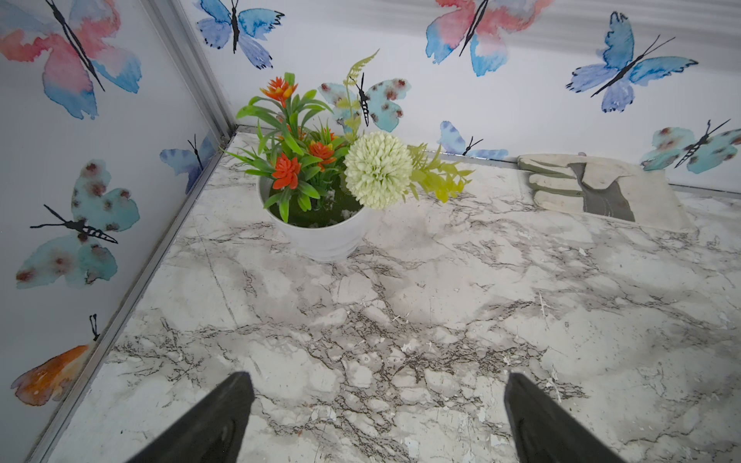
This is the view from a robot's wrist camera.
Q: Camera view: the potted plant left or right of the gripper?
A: Left.
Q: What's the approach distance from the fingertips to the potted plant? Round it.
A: 20 cm.
